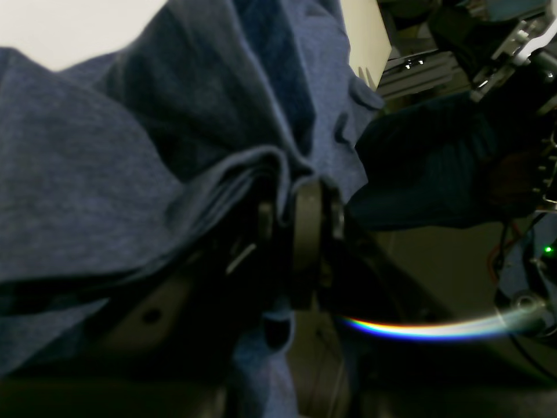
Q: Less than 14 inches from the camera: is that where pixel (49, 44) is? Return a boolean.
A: True
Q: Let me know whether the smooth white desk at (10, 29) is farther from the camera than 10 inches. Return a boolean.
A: False
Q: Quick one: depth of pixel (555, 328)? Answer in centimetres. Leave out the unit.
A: 28
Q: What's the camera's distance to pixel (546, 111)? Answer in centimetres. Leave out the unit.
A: 33
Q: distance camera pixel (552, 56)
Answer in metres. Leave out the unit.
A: 0.32
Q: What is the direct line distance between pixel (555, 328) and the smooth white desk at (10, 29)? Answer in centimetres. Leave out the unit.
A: 44
